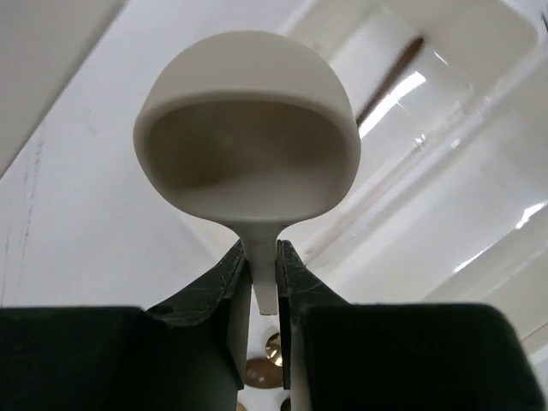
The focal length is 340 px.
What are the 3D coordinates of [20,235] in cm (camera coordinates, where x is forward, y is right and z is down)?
(45.0, -34.8, 3.4)

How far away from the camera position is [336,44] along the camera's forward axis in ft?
1.031

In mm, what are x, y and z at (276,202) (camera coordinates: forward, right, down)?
(109, 0, -3)

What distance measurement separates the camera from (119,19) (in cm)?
39.2

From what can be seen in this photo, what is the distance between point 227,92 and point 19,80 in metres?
0.428

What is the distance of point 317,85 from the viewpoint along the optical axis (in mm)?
83

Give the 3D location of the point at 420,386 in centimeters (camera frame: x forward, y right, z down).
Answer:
(2.9, 1.3, 1.5)

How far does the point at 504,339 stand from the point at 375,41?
336 millimetres

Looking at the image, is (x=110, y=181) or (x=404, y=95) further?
(x=110, y=181)

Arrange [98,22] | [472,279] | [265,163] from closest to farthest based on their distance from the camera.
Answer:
[265,163]
[472,279]
[98,22]

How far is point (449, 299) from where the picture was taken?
0.304 meters

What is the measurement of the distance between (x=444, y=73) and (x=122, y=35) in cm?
35.6

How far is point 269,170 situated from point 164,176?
33 millimetres

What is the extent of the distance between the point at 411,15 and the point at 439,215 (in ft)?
0.602

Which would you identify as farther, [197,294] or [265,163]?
[265,163]

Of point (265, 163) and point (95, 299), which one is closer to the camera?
point (265, 163)

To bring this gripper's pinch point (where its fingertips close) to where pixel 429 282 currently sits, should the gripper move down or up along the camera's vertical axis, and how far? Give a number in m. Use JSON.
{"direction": "down", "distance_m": 0.050}

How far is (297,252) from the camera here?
1.118 ft

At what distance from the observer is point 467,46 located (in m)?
0.265

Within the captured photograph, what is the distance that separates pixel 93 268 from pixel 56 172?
0.134m

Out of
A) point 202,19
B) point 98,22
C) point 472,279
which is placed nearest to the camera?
point 472,279

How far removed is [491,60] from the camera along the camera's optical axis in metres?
0.253

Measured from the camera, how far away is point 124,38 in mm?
391

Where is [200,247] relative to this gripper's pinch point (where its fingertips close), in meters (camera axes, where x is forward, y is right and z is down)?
(0.225, -0.079, 0.025)

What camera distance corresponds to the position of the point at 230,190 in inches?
4.29

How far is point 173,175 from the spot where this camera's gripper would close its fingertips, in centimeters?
6.2

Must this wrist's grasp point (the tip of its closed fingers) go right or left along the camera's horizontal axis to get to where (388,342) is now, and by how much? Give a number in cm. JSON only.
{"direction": "right", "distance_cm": 1.6}
